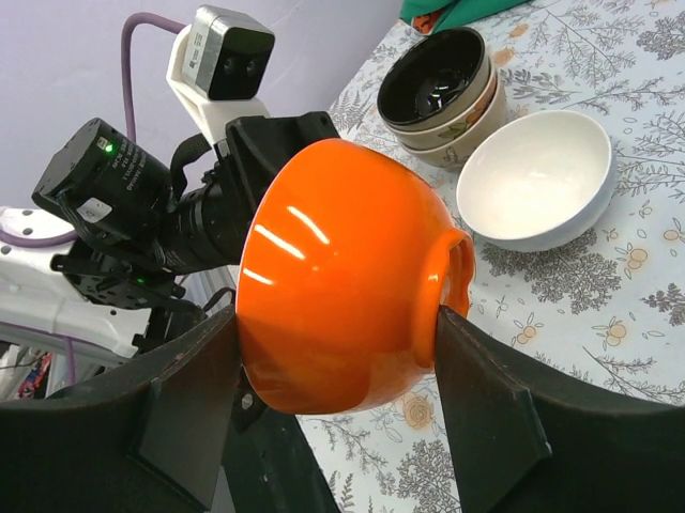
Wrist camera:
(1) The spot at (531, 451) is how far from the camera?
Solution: That's 2.7 in.
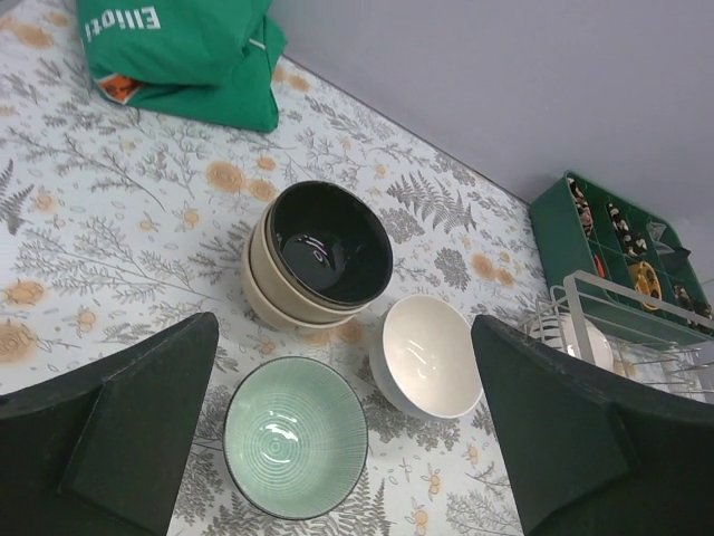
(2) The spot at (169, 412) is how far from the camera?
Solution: That's 4.4 in.
